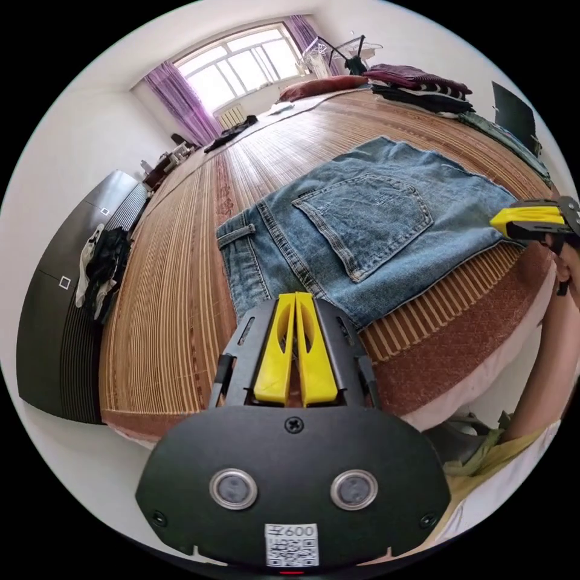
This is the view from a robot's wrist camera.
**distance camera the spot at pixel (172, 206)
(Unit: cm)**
84.3 cm

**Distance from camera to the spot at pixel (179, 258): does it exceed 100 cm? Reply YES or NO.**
NO

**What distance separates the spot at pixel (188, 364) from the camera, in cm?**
34.3 cm

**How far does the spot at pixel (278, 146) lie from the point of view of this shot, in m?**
0.640 m

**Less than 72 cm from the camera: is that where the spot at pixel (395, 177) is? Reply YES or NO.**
YES

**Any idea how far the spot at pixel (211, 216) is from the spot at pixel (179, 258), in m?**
0.192 m

